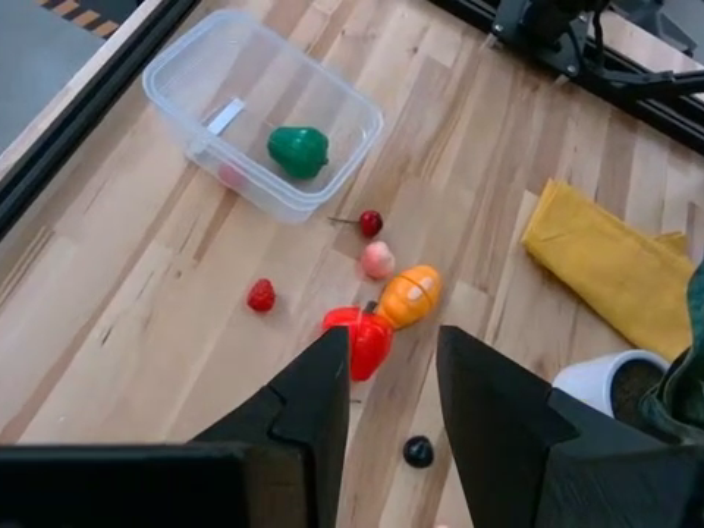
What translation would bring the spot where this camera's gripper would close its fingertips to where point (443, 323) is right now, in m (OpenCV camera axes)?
(0.075, 0.036, 0.336)

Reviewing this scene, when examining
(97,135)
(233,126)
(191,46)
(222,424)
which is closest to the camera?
(222,424)

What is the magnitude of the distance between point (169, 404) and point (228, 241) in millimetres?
142

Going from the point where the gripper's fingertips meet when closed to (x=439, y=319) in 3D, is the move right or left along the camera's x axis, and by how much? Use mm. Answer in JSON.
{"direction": "right", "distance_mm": 71}

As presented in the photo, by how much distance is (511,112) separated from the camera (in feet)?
1.876

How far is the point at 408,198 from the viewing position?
1.593ft

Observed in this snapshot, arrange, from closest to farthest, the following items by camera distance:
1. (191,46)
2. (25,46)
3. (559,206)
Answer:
1. (191,46)
2. (559,206)
3. (25,46)

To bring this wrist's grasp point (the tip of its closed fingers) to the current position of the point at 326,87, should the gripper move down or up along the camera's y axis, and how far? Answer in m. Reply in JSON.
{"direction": "up", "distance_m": 0.179}

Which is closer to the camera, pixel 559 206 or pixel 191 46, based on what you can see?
pixel 191 46

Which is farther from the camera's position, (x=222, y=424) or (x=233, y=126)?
(x=233, y=126)

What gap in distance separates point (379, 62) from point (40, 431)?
477mm

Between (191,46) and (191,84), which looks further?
(191,84)

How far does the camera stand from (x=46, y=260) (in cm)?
37.1

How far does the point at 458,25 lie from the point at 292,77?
274 millimetres

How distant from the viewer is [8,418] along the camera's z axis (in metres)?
0.326

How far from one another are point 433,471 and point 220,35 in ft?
1.374

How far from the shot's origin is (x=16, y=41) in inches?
54.21

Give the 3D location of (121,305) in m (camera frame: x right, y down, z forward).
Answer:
(-0.181, 0.033, 0.373)

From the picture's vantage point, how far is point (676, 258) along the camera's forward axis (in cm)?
53.1

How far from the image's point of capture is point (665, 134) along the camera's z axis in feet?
2.086

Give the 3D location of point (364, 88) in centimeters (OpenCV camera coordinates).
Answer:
(1.4, -19.3, 52.3)

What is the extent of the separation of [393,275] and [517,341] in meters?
0.138

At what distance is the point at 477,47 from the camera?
0.597m

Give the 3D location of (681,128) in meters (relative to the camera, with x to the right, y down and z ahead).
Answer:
(0.441, -0.182, 0.626)

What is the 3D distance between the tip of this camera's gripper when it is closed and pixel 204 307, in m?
0.311

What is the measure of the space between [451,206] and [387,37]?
22.5cm

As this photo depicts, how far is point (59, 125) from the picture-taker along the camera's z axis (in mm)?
397
